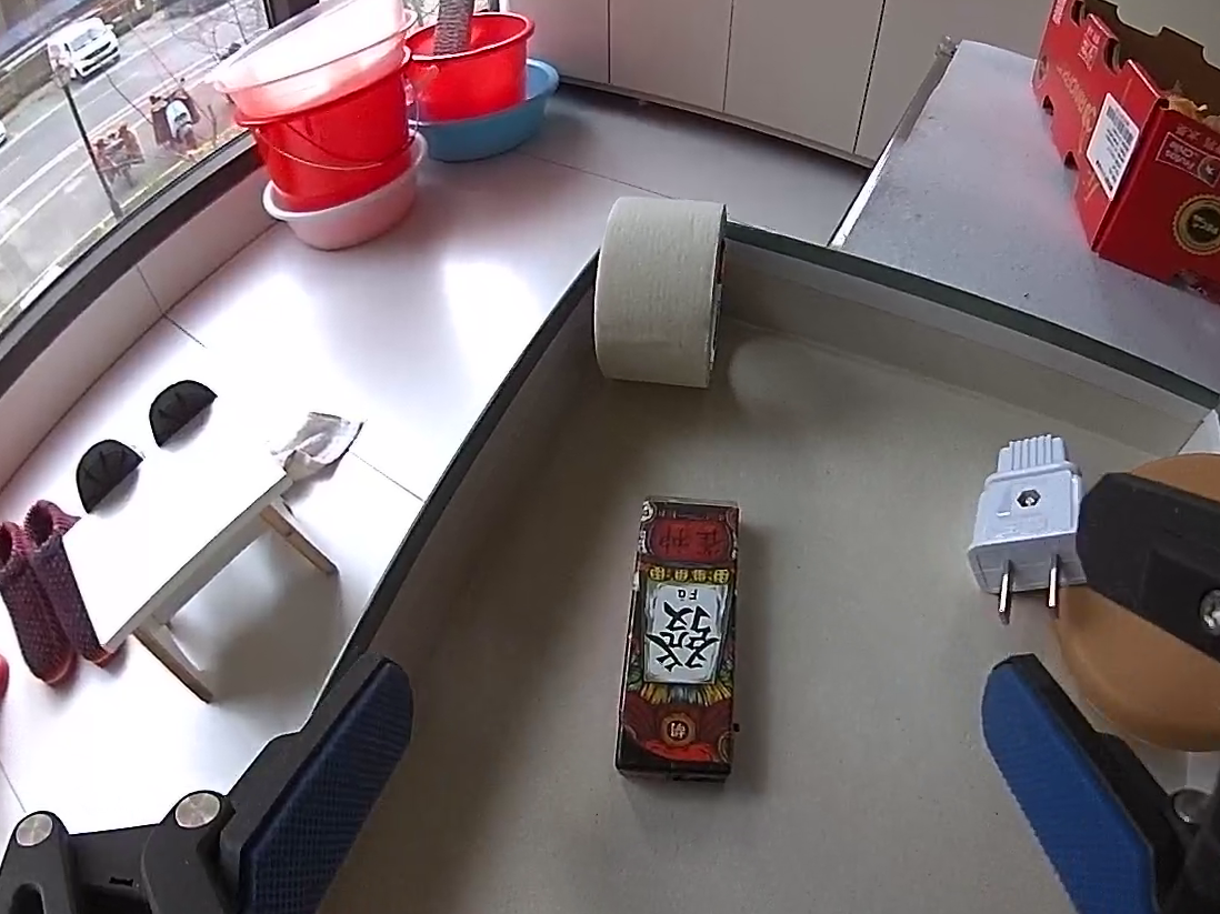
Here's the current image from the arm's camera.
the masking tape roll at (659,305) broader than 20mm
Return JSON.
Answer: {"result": true}
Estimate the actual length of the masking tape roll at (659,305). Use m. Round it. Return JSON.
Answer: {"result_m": 0.05}
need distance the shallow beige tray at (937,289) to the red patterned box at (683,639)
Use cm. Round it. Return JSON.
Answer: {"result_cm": 13}
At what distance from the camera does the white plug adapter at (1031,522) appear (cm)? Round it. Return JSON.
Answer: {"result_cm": 15}
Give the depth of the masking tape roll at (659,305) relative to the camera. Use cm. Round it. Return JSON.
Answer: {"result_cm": 16}
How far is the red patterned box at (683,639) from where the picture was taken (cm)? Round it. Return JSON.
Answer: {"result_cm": 14}
